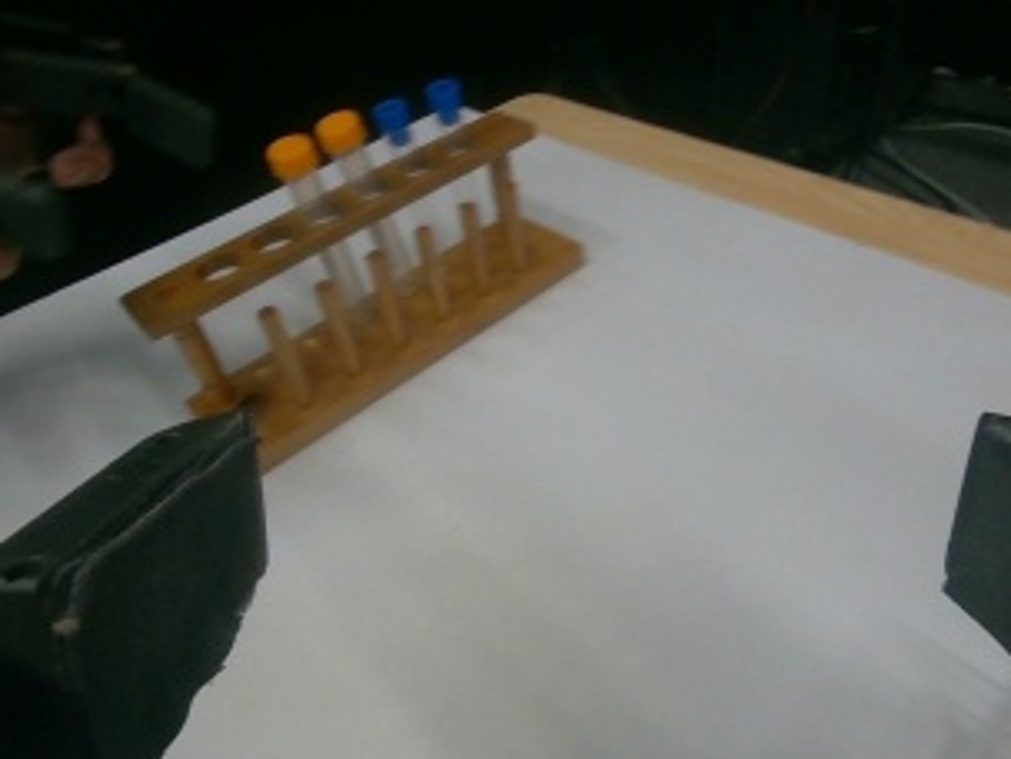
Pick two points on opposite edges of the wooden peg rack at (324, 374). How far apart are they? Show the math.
Physical size ~ 19.7 cm
Opposite edges: (200, 379), (517, 210)
Size in pixels = sqrt((517 - 200)**2 + (379 - 210)**2) = 359 px
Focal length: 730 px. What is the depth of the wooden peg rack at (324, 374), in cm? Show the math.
Distance from the camera = focal length * physical size / size in pixels = 730 * 19.7 / 359 = 40.1 cm
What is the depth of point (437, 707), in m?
0.27
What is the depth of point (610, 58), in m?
1.60
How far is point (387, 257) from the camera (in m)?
0.40
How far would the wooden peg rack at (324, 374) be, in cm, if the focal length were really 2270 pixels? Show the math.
Distance from the camera = focal length * physical size / size in pixels = 2270 * 19.7 / 359 = 124.6 cm
